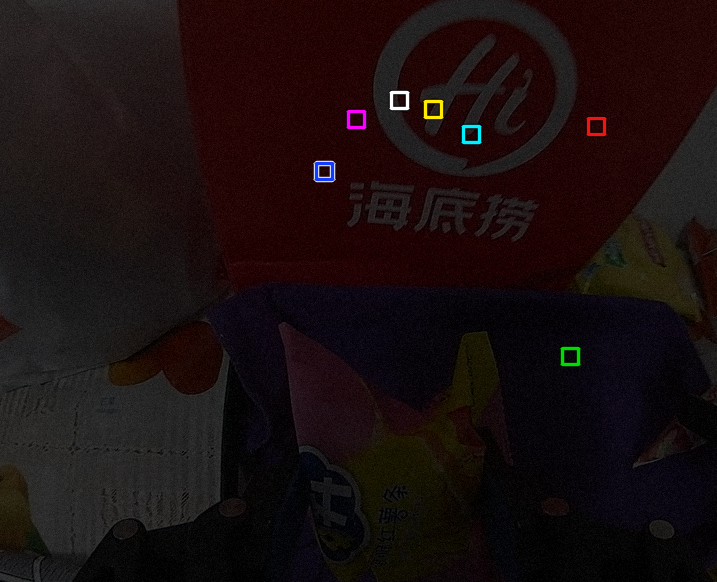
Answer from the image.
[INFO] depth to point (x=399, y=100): 0.130 m
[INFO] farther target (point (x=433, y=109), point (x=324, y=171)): Point (x=324, y=171)
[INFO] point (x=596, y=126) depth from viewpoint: 0.130 m
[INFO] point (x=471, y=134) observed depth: 0.141 m
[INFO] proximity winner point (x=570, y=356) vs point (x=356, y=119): Point (x=356, y=119)
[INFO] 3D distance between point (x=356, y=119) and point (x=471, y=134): 0.047 m
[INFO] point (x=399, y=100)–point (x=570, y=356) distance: 0.195 m
